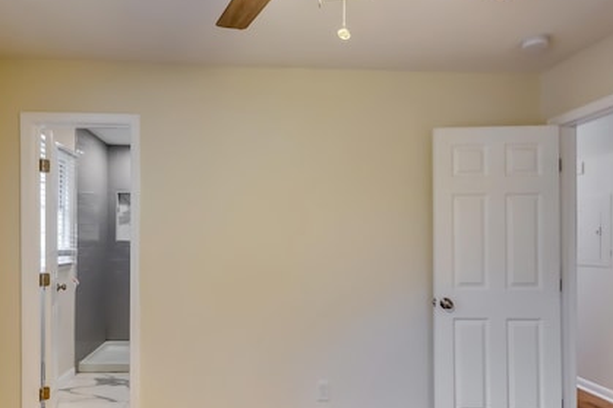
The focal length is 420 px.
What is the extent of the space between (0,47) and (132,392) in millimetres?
2229

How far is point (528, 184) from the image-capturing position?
2.81 metres

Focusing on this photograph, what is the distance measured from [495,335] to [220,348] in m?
1.74

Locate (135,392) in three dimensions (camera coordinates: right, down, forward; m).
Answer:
(-1.08, 1.19, 2.44)

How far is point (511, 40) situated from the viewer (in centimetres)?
258

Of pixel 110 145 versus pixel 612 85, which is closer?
pixel 612 85

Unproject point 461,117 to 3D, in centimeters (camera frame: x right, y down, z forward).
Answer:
(101, -56, 301)

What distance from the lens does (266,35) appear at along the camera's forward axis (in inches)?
93.2

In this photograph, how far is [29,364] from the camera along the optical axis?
2.35m

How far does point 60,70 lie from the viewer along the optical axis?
8.40 ft

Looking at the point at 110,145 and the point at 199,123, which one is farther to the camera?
the point at 110,145

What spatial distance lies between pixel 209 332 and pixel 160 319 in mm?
328

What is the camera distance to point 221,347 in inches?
101

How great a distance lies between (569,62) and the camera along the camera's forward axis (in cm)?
286

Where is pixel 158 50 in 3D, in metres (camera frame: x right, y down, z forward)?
(-0.88, -0.89, 2.45)

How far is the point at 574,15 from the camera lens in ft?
7.68

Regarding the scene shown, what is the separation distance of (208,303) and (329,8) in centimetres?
179

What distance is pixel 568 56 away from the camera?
9.29 ft

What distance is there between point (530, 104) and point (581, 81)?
36 centimetres

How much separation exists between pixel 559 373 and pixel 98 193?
4.28m

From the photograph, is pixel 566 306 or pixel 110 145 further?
pixel 110 145
